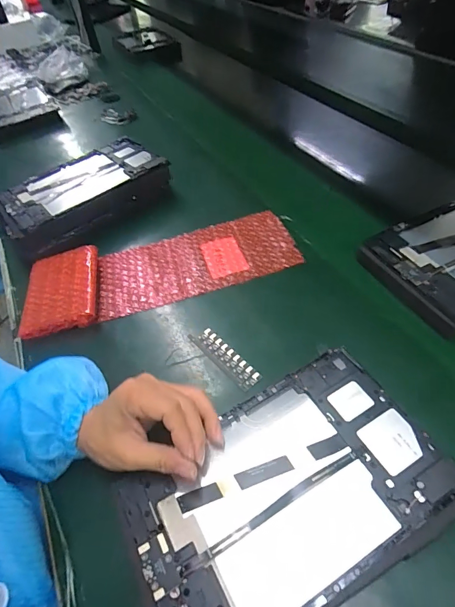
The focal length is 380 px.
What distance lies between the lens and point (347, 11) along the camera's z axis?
3.889 feet

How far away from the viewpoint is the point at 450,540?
28.3 cm

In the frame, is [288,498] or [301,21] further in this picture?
[301,21]

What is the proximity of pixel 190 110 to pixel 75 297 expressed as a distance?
54.3 centimetres

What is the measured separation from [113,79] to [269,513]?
1.148 m

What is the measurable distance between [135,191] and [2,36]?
103.2cm

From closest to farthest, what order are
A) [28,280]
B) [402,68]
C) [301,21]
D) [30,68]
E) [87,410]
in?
[87,410]
[28,280]
[402,68]
[30,68]
[301,21]

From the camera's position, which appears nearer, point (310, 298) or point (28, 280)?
point (310, 298)

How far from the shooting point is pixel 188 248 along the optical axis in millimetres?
520

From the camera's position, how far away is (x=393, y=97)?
90.2cm

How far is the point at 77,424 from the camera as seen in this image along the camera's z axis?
1.045ft

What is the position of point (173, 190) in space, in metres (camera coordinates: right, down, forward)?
(-0.086, -0.179, 0.594)

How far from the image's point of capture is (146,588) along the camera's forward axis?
26.4 centimetres

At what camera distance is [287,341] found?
40.3cm

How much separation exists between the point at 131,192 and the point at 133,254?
0.107 metres

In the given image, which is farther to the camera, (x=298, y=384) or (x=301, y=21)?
(x=301, y=21)

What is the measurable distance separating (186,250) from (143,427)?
0.263 metres

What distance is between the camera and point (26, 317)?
0.461 m

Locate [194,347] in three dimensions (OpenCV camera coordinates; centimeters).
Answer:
(-3.7, 4.9, 42.2)

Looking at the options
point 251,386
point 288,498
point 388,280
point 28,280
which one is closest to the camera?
point 288,498

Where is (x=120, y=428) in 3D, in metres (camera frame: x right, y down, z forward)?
(-0.092, 0.108, 0.324)

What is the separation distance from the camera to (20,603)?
281 millimetres

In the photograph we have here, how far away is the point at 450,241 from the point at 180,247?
341 mm
